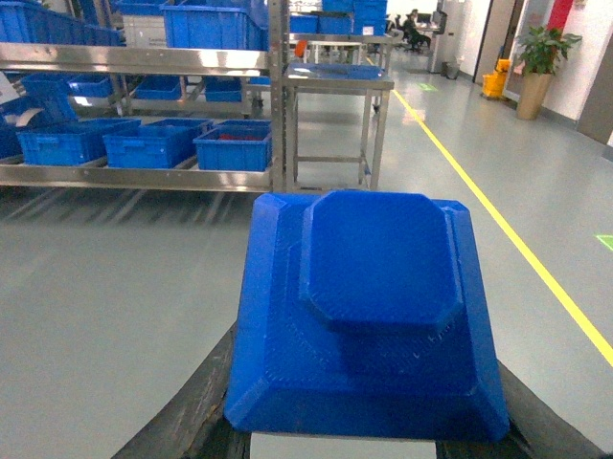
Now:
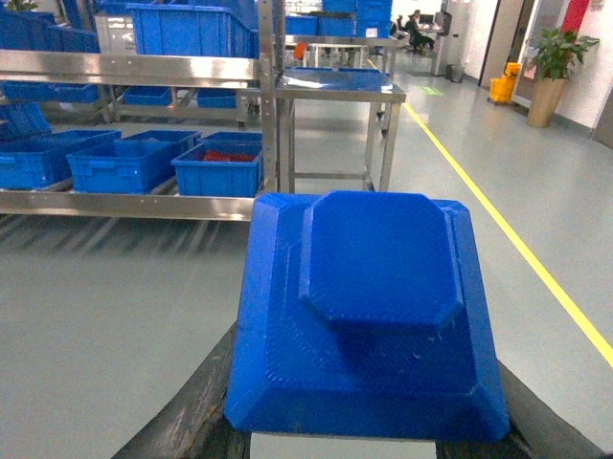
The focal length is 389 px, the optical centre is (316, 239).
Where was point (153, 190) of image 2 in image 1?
[176, 166]
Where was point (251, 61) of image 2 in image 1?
[262, 53]
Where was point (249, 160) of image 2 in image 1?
[260, 139]
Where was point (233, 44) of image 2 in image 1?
[247, 40]
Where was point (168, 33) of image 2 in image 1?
[194, 31]
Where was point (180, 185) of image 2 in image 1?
[200, 161]
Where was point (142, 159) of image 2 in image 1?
[167, 139]
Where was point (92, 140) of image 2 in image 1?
[117, 126]
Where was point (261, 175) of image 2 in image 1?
[269, 153]
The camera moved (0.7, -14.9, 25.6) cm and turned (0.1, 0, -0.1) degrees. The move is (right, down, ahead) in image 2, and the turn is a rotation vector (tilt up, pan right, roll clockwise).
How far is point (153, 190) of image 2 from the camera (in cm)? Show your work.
In image 1: (176, 166)
Lens distortion: small
With the camera's turn undone = (176, 166) rotated by (-0.1, 0, 0.1) degrees = (176, 166)
Disparity in y = 166 − 190 = -24 px
Pixels from centre = 166 − 239 = -73 px
Depth = (focal length × move down − pixels from centre × move ahead) ÷ disparity = (389 × (-14.9) − (-73) × 25.6) ÷ (-24) = (-5796.1 − (-1868.8)) ÷ (-24) = -3927.3 ÷ (-24) = 163.6 cm
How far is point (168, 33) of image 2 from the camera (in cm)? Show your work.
In image 1: (194, 31)
Lens distortion: small
With the camera's turn undone = (194, 31) rotated by (-0.1, 0, 0.1) degrees = (194, 32)
Disparity in x = 194 − 168 = 26 px
Pixels from centre = 194 − 316 = -122 px
Depth = (focal length × move right − pixels from centre × move ahead) ÷ disparity = (389 × 0.7 − (-122) × 25.6) ÷ 26 = (272.3 − (-3123.2)) ÷ 26 = 3395.5 ÷ 26 = 130.6 cm
